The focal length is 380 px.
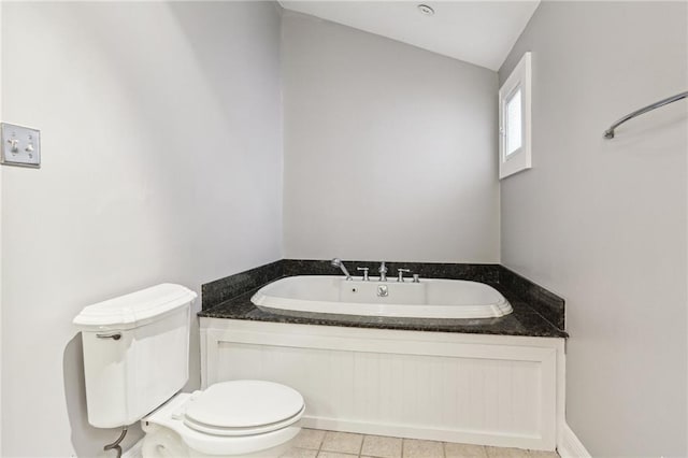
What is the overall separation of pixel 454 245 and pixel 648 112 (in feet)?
6.35

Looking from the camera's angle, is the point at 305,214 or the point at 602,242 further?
the point at 305,214

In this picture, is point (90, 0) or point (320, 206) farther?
point (320, 206)

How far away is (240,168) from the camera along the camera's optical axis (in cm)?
253

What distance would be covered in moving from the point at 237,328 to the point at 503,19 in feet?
7.65

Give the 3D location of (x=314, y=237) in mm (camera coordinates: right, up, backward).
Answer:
(-248, -68, -3203)

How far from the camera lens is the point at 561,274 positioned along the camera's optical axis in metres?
1.78

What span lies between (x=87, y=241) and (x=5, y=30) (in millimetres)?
687

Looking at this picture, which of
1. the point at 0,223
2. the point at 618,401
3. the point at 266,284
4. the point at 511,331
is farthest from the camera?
the point at 266,284

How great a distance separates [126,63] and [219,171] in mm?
805

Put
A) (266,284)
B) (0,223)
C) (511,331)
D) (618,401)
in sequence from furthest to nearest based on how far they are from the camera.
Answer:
1. (266,284)
2. (511,331)
3. (618,401)
4. (0,223)

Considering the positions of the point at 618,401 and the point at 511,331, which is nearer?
the point at 618,401

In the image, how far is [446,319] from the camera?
197cm

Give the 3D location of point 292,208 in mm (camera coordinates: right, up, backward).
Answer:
(-432, 178, -3229)

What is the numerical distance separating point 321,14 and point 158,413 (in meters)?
2.92

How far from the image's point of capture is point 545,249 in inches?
77.9

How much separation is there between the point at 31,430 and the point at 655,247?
1.98 meters

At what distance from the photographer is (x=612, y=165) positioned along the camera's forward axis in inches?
52.7

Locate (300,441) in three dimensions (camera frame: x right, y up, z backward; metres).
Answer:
(-0.22, -1.08, -1.94)

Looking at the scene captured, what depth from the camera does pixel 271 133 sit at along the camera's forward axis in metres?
3.02

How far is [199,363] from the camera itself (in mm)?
2105

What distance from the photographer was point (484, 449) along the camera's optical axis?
184 centimetres

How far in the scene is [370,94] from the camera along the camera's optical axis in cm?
309
